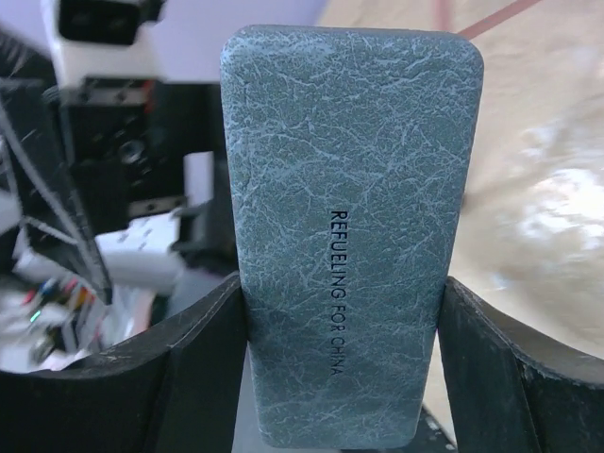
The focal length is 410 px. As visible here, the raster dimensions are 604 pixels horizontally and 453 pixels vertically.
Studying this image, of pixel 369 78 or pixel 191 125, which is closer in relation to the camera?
pixel 369 78

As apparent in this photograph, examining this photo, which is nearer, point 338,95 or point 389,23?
point 338,95

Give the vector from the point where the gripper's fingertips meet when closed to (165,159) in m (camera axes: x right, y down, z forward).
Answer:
(-0.110, -0.075, 0.153)

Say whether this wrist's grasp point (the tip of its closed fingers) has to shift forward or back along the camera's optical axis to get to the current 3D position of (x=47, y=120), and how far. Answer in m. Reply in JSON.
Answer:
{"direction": "forward", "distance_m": 0.093}

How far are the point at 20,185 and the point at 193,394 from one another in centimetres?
22.2

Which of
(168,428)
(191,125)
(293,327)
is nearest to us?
(168,428)

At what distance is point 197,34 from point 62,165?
0.56 meters

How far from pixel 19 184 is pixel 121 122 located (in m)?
0.07

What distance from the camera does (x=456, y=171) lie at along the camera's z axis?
0.339 feet

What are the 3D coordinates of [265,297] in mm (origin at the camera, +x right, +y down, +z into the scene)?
(-11, 22, 126)

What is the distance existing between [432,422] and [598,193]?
247mm

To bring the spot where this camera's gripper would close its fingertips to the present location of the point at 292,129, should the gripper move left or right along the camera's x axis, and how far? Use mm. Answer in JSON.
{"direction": "left", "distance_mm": 17}

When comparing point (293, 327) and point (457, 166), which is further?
point (293, 327)

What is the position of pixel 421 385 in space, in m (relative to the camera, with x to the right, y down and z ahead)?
(0.042, 0.056, 0.139)

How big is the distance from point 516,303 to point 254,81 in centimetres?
32.0

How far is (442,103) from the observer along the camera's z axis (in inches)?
3.79

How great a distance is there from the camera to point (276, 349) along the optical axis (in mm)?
134

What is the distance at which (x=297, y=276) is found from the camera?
12.1 cm

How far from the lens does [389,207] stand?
0.359ft

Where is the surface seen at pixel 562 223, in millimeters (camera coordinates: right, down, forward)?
(216, -3, 317)

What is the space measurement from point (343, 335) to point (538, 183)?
29.6 centimetres

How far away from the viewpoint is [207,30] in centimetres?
71.7

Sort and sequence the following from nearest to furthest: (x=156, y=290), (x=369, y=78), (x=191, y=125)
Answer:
(x=369, y=78) → (x=191, y=125) → (x=156, y=290)

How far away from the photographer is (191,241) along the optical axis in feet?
1.78

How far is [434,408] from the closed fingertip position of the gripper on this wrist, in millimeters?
286

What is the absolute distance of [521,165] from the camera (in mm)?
357

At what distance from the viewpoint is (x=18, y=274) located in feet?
1.80
